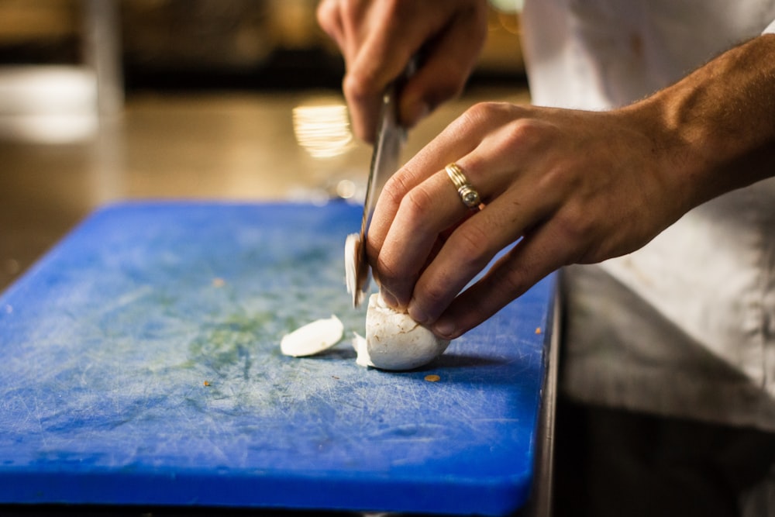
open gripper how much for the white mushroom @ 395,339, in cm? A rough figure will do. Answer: 4
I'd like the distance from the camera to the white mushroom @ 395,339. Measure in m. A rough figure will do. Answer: 0.61
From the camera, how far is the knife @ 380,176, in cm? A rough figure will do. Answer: 76
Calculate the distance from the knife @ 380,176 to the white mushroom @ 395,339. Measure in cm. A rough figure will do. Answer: 17
